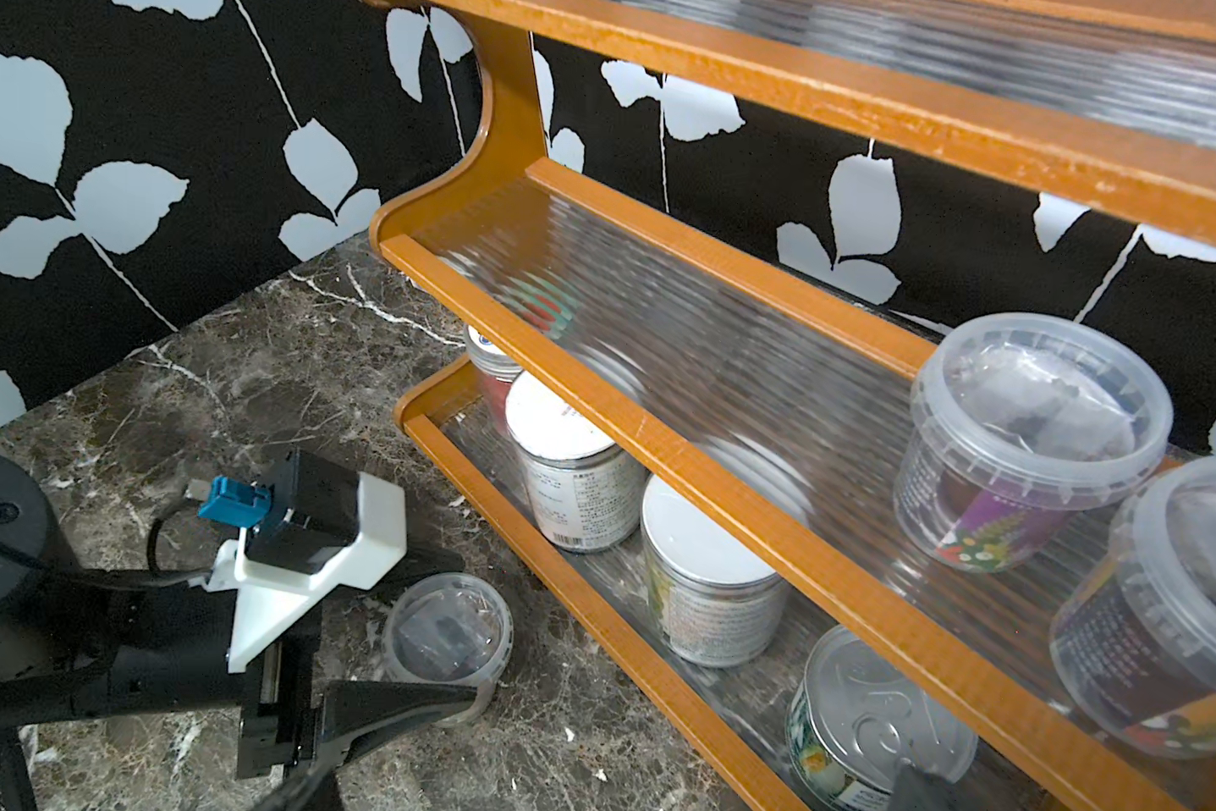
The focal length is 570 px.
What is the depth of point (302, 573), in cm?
23.1
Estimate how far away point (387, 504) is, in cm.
24.9
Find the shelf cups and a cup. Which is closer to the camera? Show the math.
Shelf cups: at (1033, 440), depth: about 17.7 cm
Cup: at (449, 630), depth: about 33.3 cm
Depths: 17.7 < 33.3
Answer: shelf cups
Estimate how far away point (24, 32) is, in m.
0.479
